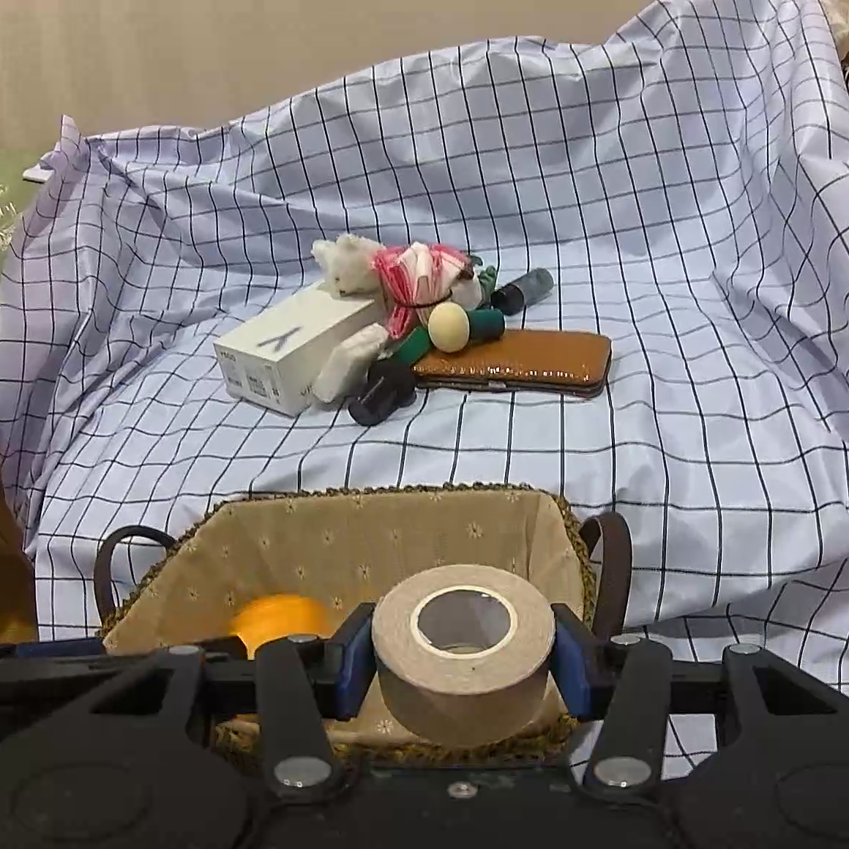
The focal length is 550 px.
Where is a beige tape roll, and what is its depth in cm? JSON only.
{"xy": [461, 635], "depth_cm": 12.9}
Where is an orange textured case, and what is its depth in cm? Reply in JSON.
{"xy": [567, 361], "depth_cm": 40.1}
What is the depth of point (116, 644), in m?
0.23
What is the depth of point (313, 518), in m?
0.34
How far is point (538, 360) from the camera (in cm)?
40.5
